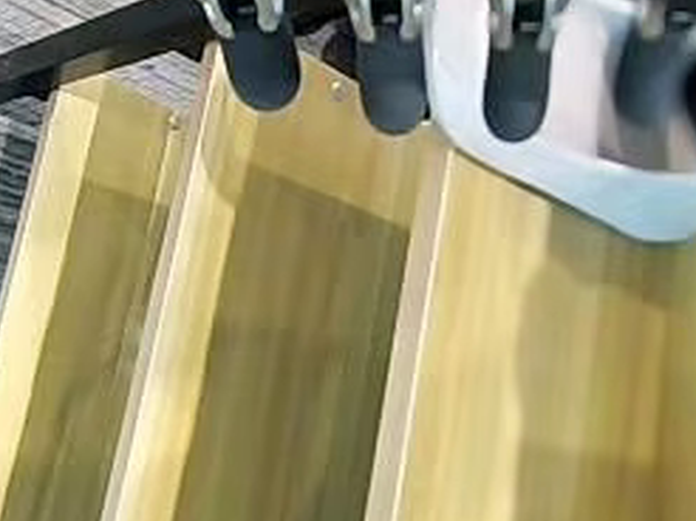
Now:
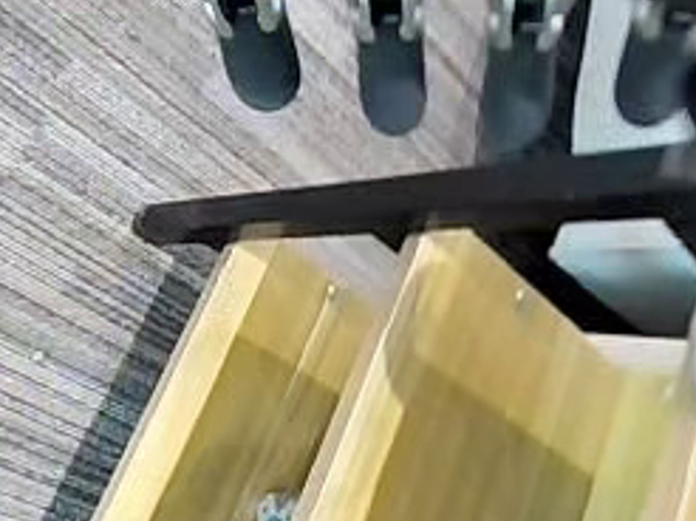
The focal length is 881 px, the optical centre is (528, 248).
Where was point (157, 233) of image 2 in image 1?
out of view
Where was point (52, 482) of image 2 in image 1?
out of view
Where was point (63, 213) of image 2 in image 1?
out of view
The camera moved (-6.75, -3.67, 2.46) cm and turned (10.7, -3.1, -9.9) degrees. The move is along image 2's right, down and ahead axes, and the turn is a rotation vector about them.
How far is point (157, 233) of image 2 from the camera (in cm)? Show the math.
In image 1: out of view, so can't triangulate
Depth by eye ≈ 60.4 cm
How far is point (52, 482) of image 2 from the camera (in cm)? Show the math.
In image 1: out of view, so can't triangulate
Depth by eye ≈ 57.4 cm
